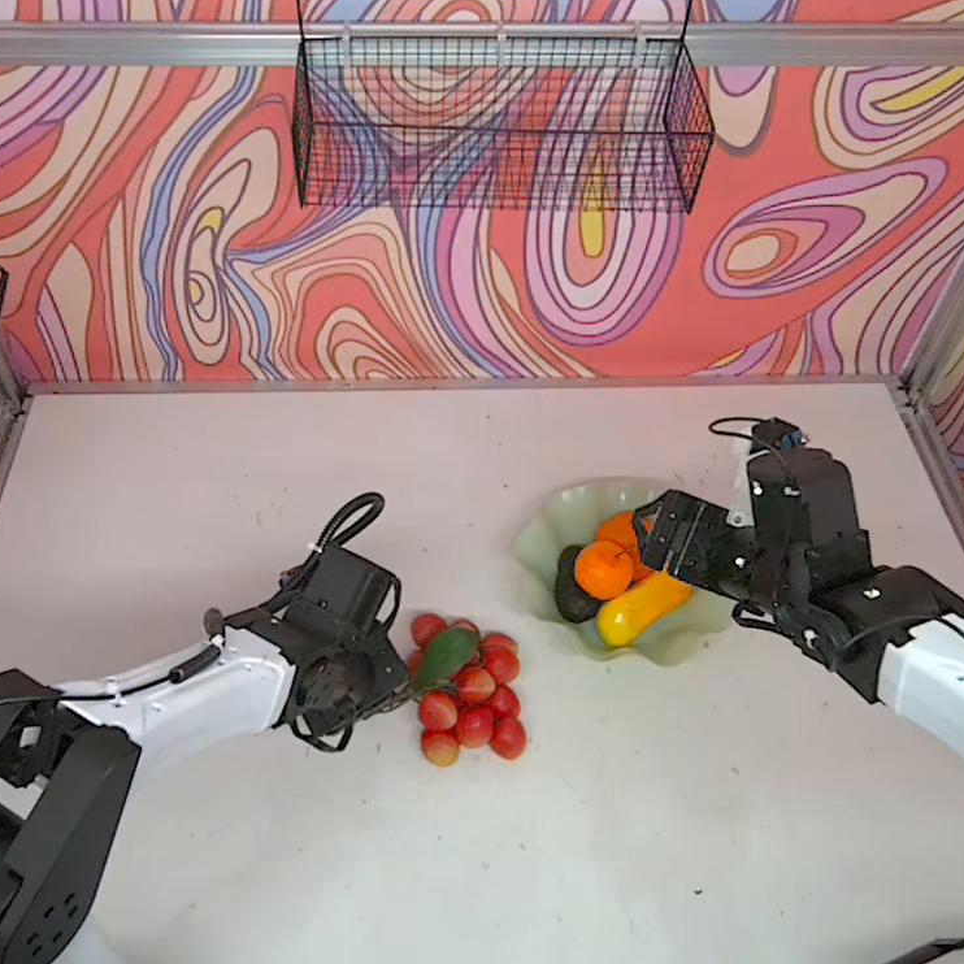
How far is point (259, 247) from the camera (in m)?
1.12
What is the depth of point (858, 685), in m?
0.60
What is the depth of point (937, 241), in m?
1.14
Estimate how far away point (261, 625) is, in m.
0.68
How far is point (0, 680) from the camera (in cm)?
49.4
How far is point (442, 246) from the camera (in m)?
1.13
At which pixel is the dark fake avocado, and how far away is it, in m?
(574, 604), 0.977 m
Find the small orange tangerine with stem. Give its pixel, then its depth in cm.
(603, 572), 96.2 cm
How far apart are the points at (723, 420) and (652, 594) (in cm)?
32.5
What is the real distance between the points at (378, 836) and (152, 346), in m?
0.69
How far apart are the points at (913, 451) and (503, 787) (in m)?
0.69
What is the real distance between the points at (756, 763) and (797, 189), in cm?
63.1
